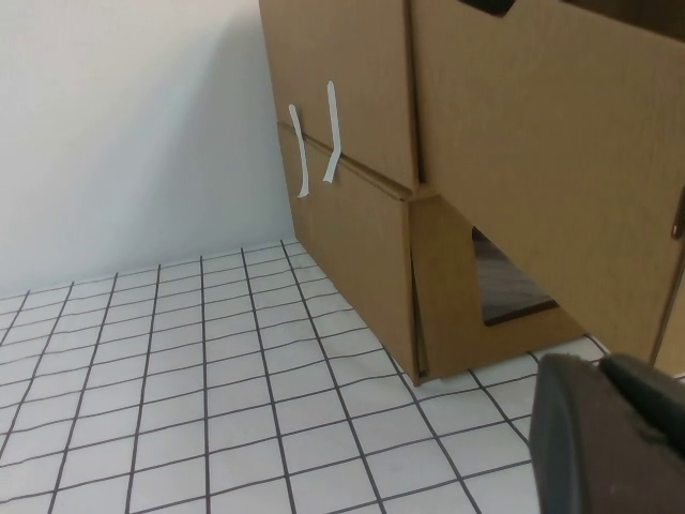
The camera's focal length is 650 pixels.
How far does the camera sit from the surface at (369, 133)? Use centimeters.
It's about 43.8 cm away.
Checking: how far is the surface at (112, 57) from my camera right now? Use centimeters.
I'd estimate 65.3 cm.
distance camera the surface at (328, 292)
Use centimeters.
Its depth is about 61.6 cm.
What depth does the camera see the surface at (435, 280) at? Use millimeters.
About 429 mm from the camera.
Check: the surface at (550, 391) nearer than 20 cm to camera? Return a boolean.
True
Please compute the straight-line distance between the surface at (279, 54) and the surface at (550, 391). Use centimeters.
~56.5 cm
